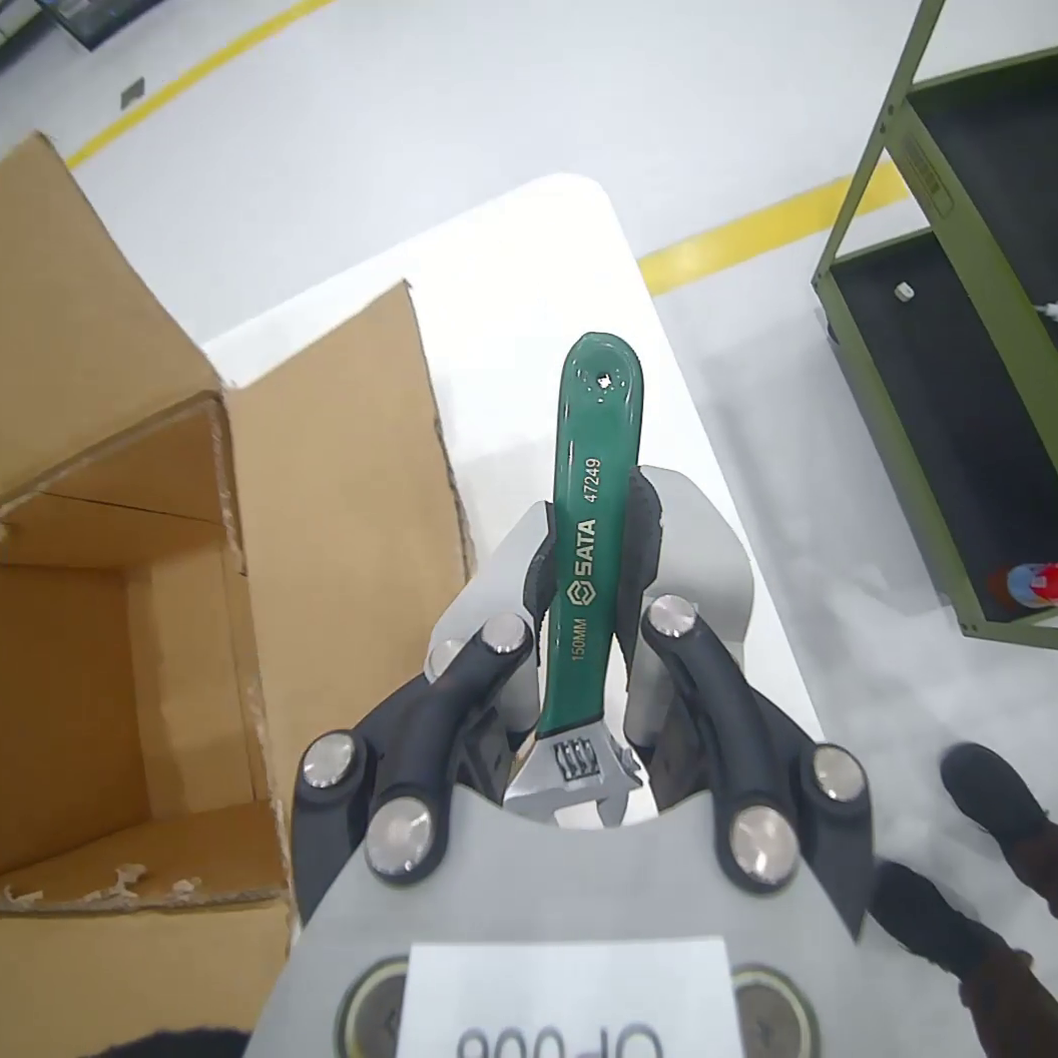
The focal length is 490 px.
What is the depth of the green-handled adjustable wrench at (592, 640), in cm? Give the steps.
True span ≈ 12.4 cm
Endpoints: (570, 805), (632, 350)
Span in the image = √((632 − 570)² + (805 − 350)²) = 459 px
Distance from the camera = focal length × true span / span in the image = 490 × 12.4 / 459 = 13.2 cm
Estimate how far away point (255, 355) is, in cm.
42.9
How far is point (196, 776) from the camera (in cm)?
37.9
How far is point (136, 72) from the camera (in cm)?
150.8
